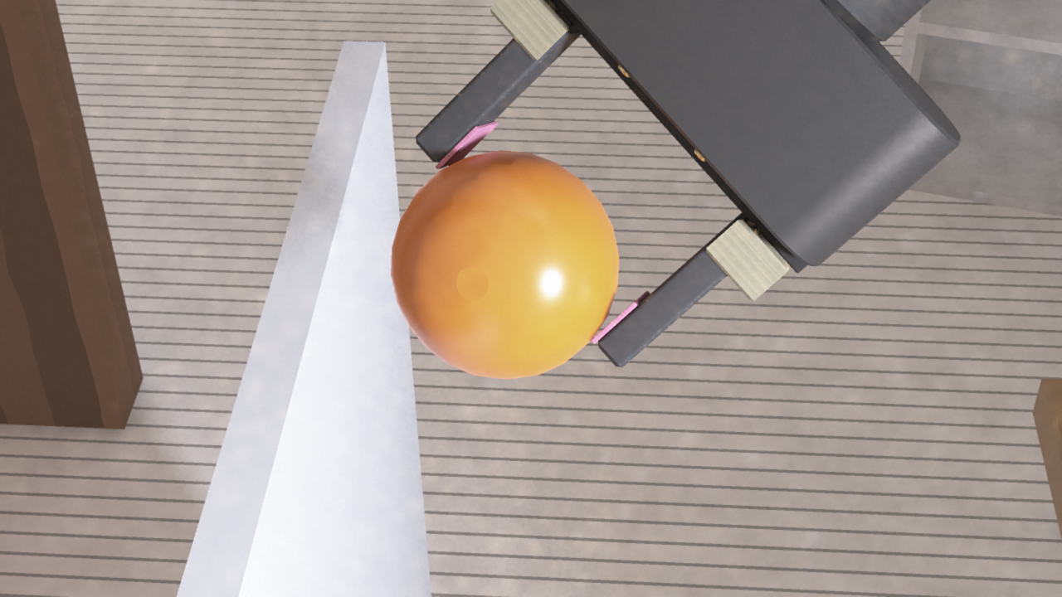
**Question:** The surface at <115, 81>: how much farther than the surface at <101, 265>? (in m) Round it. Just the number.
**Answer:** 0.6

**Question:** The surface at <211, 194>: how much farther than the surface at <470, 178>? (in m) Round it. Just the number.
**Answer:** 1.5

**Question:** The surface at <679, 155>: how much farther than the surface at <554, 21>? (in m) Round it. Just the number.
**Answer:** 1.6

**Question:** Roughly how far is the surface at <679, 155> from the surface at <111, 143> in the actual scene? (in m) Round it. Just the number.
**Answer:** 0.7

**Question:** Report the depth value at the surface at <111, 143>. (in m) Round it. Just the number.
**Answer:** 2.1

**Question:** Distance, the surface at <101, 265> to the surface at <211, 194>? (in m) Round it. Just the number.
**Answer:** 0.4

